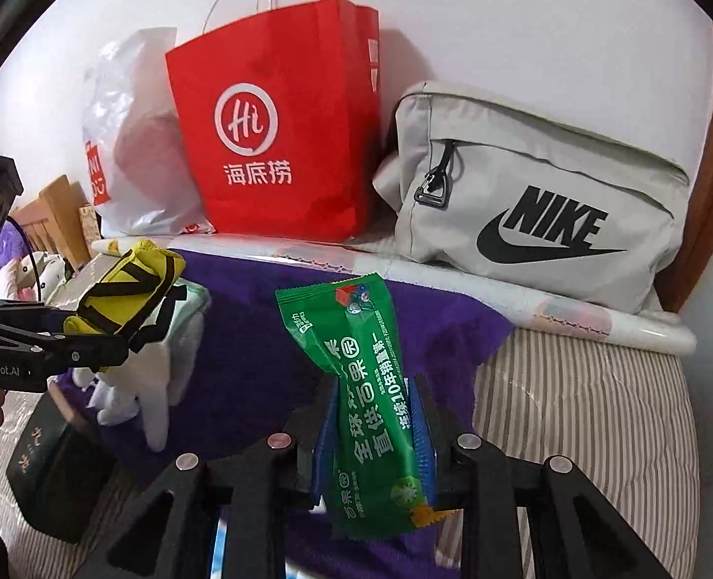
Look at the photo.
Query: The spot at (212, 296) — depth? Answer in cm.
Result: Roughly 29.5 cm from the viewpoint.
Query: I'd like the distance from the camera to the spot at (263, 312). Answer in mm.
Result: It's roughly 278 mm from the lens.
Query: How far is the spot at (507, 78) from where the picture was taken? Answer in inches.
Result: Maybe 10.5 in.
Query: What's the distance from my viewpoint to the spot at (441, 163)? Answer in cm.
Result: I'd say 25.2 cm.
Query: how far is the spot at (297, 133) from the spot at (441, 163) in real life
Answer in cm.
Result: They're about 14.4 cm apart.
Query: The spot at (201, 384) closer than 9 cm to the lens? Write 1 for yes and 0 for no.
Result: 0
